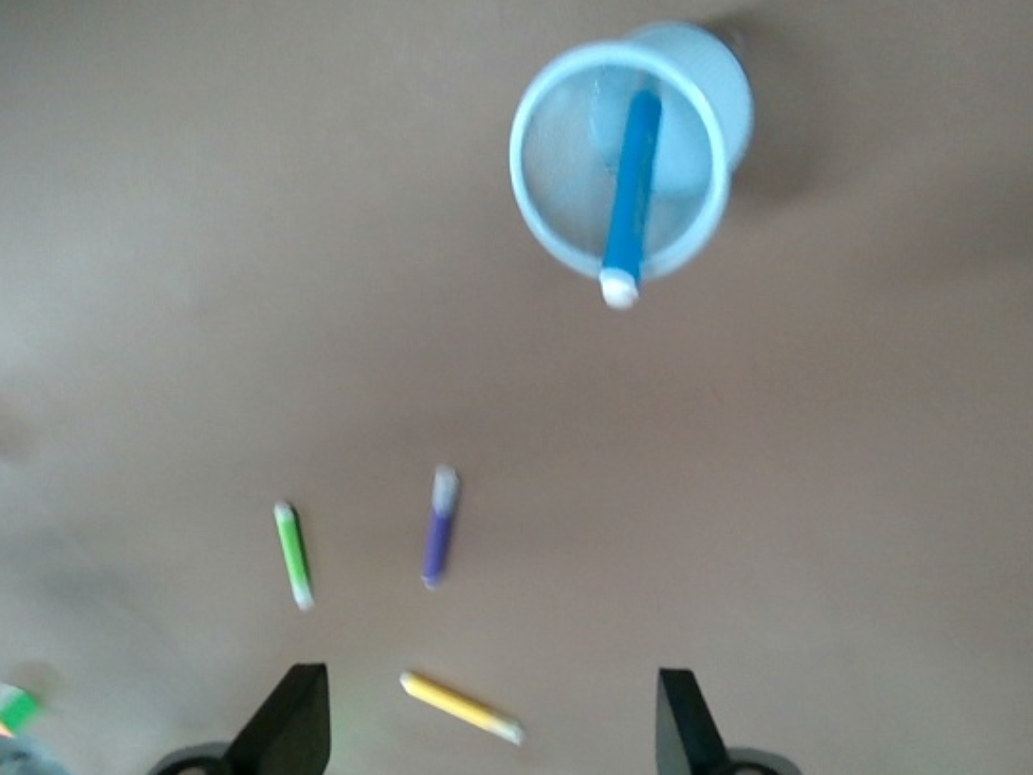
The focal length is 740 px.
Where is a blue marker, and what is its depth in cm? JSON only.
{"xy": [448, 484], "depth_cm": 57.1}
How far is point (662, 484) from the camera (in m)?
0.496
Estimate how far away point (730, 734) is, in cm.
62.4
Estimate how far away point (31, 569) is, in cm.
99.9
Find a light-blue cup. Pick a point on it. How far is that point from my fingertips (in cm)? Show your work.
Where the fingertips would meet: pixel (498, 698), depth ≈ 16.4 cm
Light-blue cup: pixel (569, 167), depth ≈ 34.7 cm
Ahead = object depth − fingertip depth = 34.7 − 16.4 = 18.3 cm
Right of the fingertips ≈ 2.2 cm
Down from the fingertips ≈ -18.5 cm
Total distance = √(ahead² + right² + down²) = √(18.3² + 2.2² + (-18.5)²) = 26.1 cm
